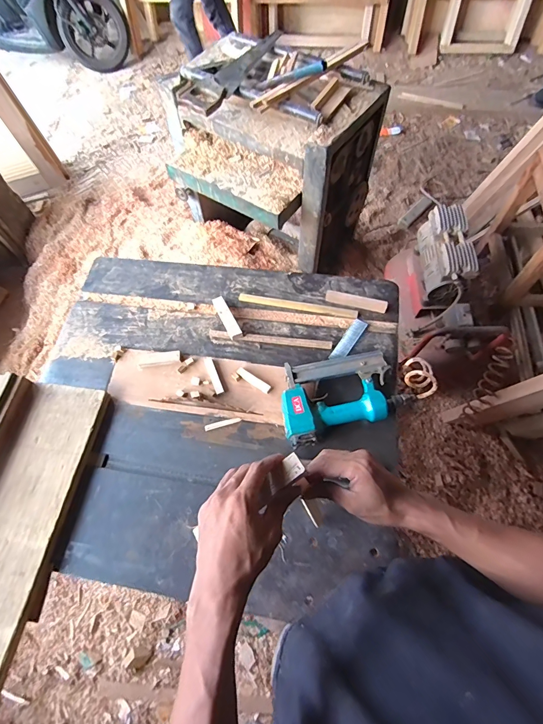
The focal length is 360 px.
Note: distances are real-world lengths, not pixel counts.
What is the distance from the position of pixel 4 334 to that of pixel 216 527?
6.986 feet

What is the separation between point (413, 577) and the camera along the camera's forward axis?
451mm

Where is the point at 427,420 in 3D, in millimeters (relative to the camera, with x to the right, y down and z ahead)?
(600, 223, 1375)

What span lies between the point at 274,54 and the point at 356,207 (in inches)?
24.35

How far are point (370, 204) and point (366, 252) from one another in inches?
17.76

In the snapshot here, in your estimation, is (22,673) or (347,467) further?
(22,673)

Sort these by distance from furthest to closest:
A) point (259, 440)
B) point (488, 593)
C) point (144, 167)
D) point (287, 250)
point (144, 167) > point (287, 250) > point (259, 440) > point (488, 593)

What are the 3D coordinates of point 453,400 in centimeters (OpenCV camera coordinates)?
(71.2, 15.1, 140.0)

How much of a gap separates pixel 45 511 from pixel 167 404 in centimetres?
29.2

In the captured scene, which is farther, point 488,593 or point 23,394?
point 23,394

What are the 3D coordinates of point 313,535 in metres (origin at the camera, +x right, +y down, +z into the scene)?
(0.076, 0.311, 0.643)

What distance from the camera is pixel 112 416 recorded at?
0.764 metres

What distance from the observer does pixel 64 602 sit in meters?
1.238

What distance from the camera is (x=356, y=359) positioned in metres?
0.753

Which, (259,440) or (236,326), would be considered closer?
(259,440)

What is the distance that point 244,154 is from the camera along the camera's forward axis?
1.322 m

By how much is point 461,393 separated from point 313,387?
3.007ft

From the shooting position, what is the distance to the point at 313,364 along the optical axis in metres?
0.750

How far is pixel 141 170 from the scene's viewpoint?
7.819 ft

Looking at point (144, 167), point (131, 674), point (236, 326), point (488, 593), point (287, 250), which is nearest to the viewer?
point (488, 593)

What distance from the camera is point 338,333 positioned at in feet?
2.675

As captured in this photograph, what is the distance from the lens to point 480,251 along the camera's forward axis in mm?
1618

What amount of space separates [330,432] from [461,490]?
0.846 meters
